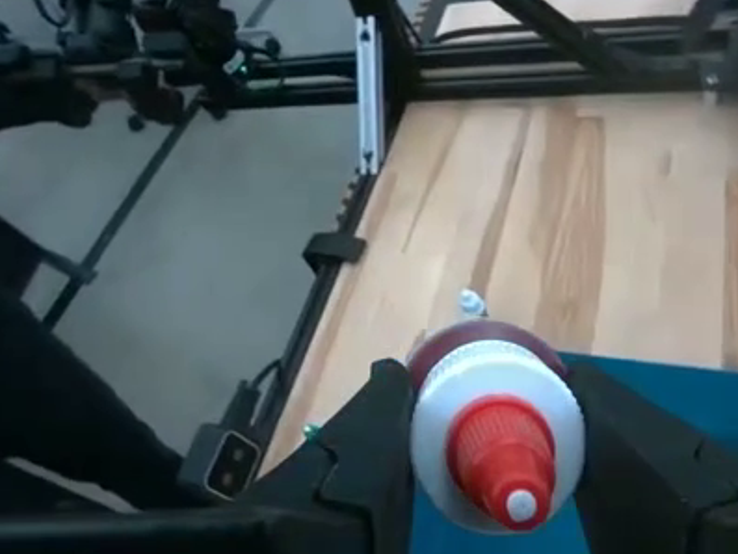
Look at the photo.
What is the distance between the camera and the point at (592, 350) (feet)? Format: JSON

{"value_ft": 1.4}

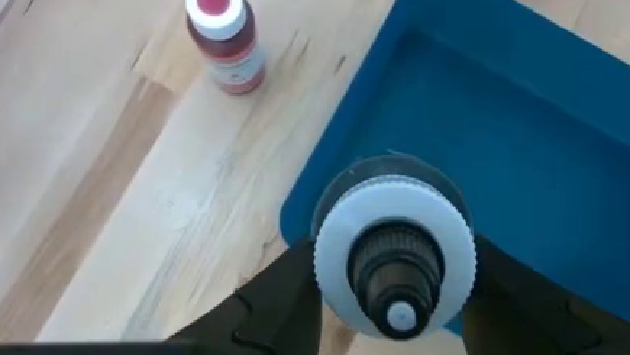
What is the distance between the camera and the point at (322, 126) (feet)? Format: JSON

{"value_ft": 1.0}

